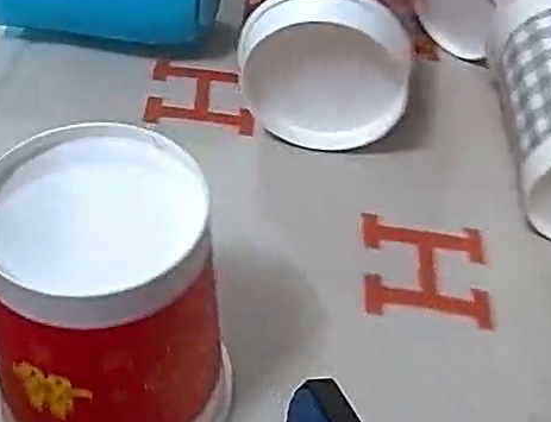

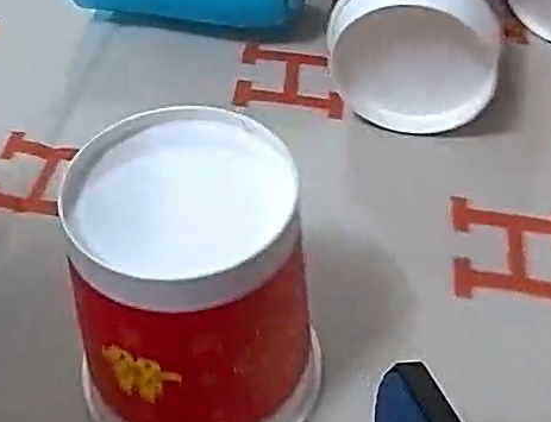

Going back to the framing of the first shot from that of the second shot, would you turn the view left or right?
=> Right
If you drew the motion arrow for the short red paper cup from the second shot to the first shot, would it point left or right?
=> Left
